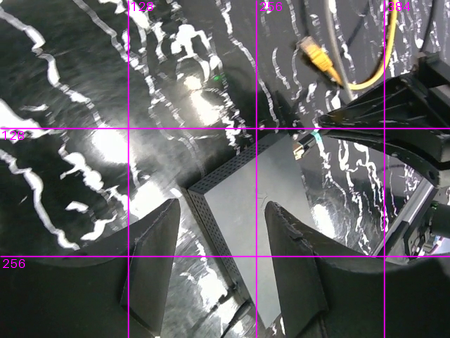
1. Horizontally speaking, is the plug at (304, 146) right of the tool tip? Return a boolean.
True
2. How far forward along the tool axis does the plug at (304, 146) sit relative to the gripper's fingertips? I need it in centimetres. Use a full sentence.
The forward offset of the plug at (304, 146) from the gripper's fingertips along the gripper's pointing direction is 11.3 centimetres.
